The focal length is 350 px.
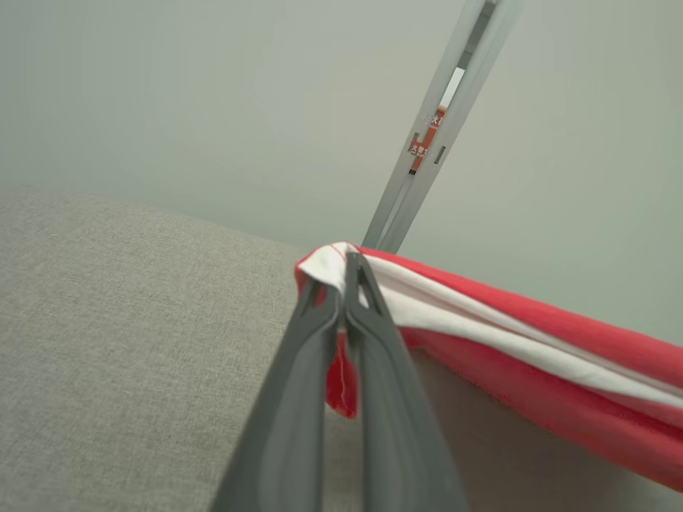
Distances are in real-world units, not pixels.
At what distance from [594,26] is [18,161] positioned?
1.059m

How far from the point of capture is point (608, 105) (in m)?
0.613

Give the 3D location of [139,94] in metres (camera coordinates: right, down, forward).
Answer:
(-0.352, -0.284, 0.576)

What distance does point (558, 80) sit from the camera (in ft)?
1.933

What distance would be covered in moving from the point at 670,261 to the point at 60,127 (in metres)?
1.315

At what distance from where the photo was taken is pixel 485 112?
613 mm

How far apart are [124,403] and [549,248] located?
2.658ft

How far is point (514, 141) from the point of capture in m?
0.640

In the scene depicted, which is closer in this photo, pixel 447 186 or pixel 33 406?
pixel 33 406

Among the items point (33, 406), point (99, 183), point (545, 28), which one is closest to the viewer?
point (33, 406)

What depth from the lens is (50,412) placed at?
6.74 inches

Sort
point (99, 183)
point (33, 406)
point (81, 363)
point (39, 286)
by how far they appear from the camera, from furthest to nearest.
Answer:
point (99, 183) → point (39, 286) → point (81, 363) → point (33, 406)

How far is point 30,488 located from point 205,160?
58.5 cm

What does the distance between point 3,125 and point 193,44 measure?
1.310 feet

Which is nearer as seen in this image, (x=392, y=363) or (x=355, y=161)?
(x=392, y=363)

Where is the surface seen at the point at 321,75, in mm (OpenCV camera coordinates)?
(-33, -311, 579)

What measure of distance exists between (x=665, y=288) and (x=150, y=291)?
1093 millimetres

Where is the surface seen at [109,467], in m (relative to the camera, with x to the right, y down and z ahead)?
(-0.111, 0.102, 0.162)

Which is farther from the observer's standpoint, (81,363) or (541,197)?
(541,197)

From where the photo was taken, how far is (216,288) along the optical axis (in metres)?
0.292

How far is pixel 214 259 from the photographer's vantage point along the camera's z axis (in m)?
0.326

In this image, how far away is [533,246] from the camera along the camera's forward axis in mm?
752

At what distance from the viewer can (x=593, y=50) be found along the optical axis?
565mm
